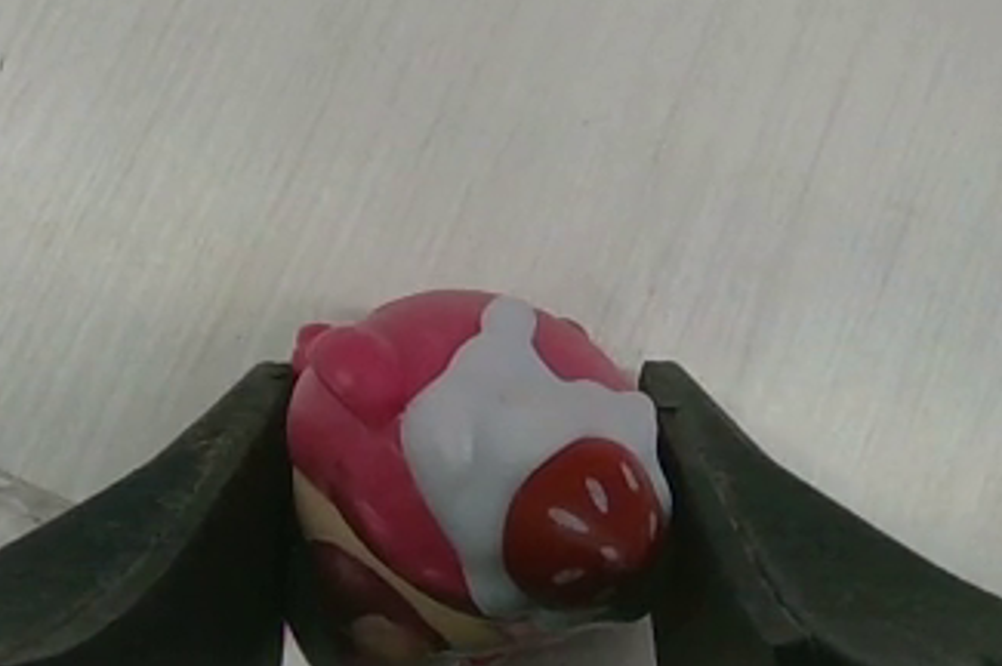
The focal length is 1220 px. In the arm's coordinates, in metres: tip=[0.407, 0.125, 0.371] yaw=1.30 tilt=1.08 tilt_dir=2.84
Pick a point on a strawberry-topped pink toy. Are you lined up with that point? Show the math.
Strawberry-topped pink toy: pixel (485, 501)
Spot straight below the gripper: (474, 388)
Error right in the image ≈ 0.001 m
Error up in the image ≈ -0.013 m
Image right, in the arm's axes = (cos(yaw), sin(yaw)) = (cos(1.30), sin(1.30)) = (0.267, 0.964)
Image up, in the arm's axes = (-sin(yaw), cos(yaw)) = (-0.964, 0.267)
Move = error right * image right + error up * image up = 0.001 * (0.267, 0.964) + (-0.013) * (-0.964, 0.267) = (0.013, -0.003) m
New position = tip + move = (0.407, 0.125) + (0.013, -0.003) = (0.420, 0.122) m
Distance to move = sqrt(0.013^2 + (-0.003)^2) = 0.013 m
Lined up (within 0.02 m)? 0.013 < 0.02, so yes
